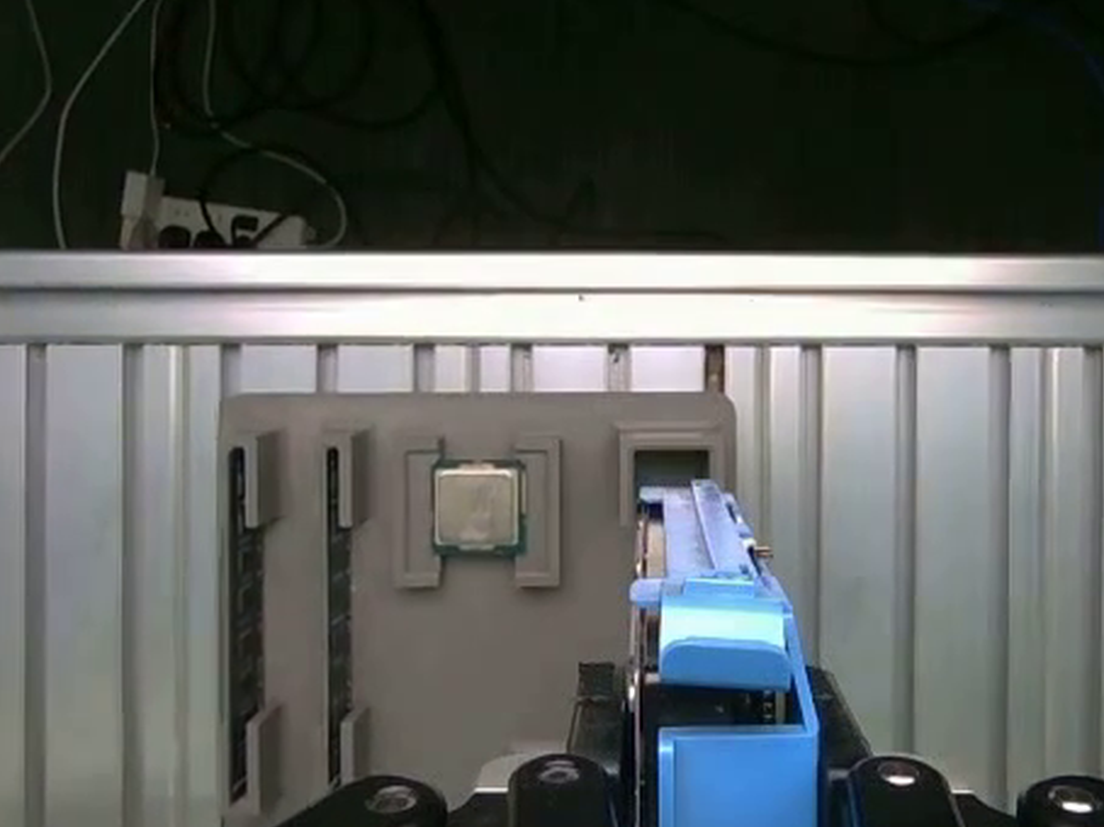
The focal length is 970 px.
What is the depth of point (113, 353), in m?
0.39
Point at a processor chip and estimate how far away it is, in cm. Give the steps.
Location: (475, 492)
Endpoints: (477, 463), (477, 553)
Size in pixels = 553 − 463 = 90 px
True size ≈ 3.5 cm
Depth = focal length × true size / size in pixels = 970 × 3.5 / 90 = 37.7 cm
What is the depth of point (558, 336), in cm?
39.9
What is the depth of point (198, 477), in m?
0.40
